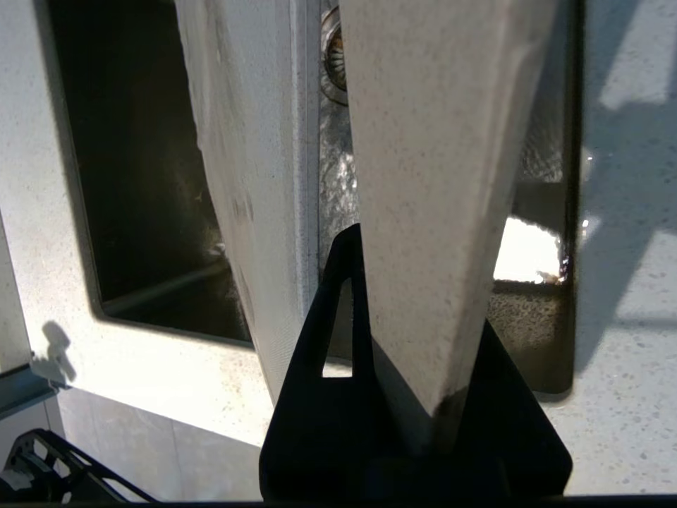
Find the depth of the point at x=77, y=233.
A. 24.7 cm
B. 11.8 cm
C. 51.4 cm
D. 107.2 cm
C
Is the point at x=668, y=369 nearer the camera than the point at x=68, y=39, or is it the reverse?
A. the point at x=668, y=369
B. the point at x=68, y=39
A
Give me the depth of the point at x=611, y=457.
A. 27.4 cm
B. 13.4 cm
A
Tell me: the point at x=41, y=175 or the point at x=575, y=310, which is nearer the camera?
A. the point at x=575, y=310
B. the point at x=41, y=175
A
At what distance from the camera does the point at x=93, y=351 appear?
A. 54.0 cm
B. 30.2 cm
A
